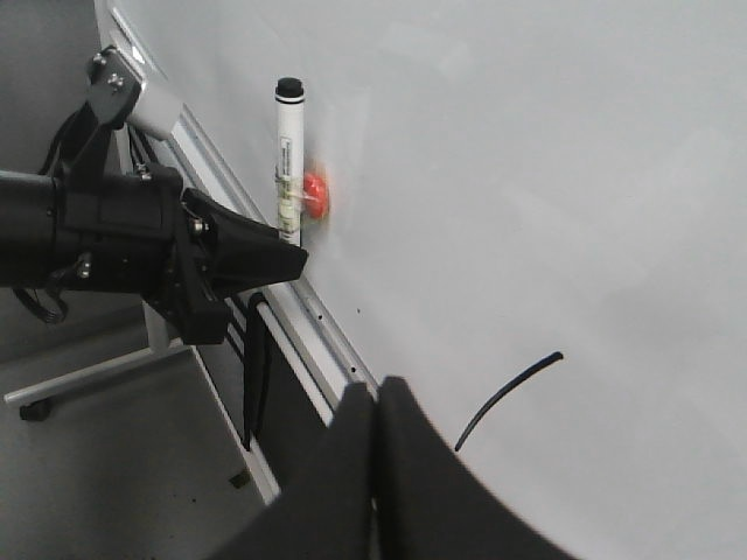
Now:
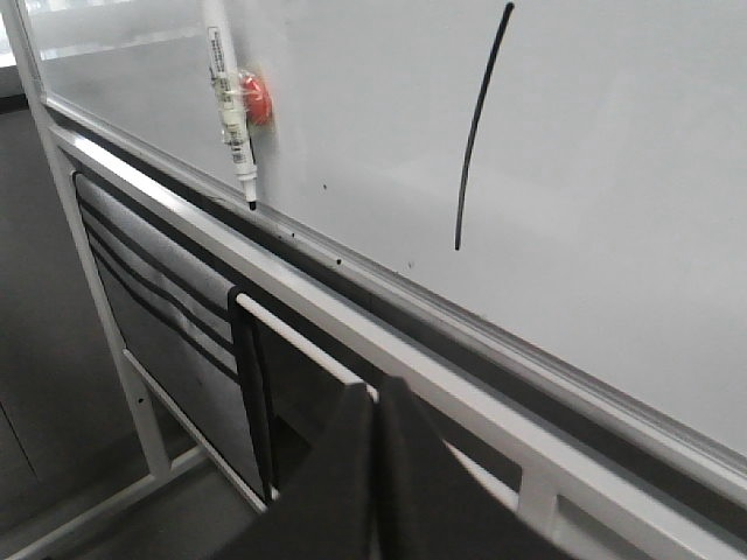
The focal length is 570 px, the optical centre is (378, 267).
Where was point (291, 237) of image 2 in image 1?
[317, 318]
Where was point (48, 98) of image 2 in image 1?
[115, 9]
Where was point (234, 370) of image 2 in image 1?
[241, 352]
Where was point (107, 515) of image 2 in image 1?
[105, 372]
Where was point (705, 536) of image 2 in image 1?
out of view
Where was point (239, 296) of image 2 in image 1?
[260, 304]
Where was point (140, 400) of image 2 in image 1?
hidden
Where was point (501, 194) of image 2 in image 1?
[512, 451]
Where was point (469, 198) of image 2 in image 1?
[484, 430]
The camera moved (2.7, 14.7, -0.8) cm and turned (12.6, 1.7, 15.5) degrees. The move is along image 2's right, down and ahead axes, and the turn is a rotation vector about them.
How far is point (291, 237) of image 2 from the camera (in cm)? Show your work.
Same point in image 1: (317, 318)
Lens distortion: small
With the camera's turn undone = (317, 318) rotated by (-12.6, -1.7, -15.5) degrees = (331, 466)
Parallax in y = 466 - 237 = 229 px
Pixels from centre = 466 - 267 = 199 px
Depth = (focal length · move down - pixels from centre · move ahead) / parallax = (570 · 14.7 - 199 · (-0.8)) / 229 = (8379 - (-159.2)) / 229 = 8538.2 / 229 = 37.3 cm
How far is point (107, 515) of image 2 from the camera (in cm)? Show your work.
Same point in image 1: (105, 372)
Lens distortion: small
With the camera's turn undone = (105, 372) rotated by (-12.6, -1.7, -15.5) degrees = (120, 592)
Parallax in y = 592 - 515 = 77 px
Pixels from centre = 592 - 267 = 325 px
Depth = (focal length · move down - pixels from centre · move ahead) / parallax = (570 · 14.7 - 325 · (-0.8)) / 77 = (8379 - (-260)) / 77 = 8639 / 77 = 112.2 cm
